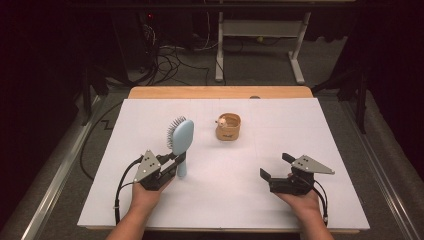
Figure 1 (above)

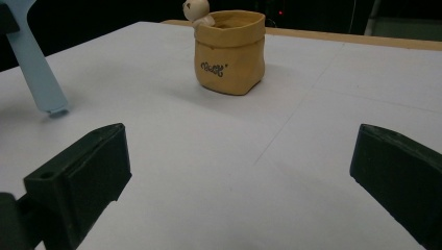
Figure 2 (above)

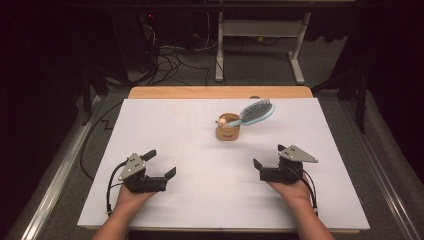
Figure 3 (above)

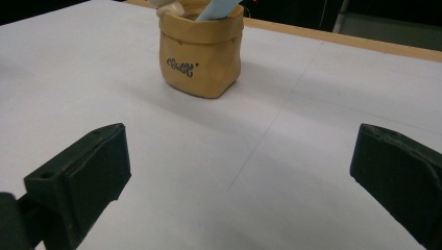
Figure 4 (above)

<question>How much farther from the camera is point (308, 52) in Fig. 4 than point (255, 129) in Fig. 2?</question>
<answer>9.2 centimetres.</answer>
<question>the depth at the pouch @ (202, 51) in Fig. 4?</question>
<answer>19.4 centimetres.</answer>
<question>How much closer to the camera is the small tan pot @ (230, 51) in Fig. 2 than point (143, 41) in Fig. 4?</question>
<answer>11.1 centimetres.</answer>
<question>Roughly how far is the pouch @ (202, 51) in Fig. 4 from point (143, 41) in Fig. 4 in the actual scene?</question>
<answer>18.8 centimetres.</answer>
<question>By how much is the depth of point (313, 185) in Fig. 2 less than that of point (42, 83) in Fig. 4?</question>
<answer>9.7 centimetres.</answer>
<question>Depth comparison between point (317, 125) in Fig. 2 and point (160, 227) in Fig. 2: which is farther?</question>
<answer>Point (317, 125) in Fig. 2.</answer>
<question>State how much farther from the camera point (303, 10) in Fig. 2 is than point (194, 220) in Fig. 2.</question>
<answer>147.6 centimetres.</answer>
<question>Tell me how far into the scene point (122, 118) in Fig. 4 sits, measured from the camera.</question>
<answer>20.9 centimetres.</answer>
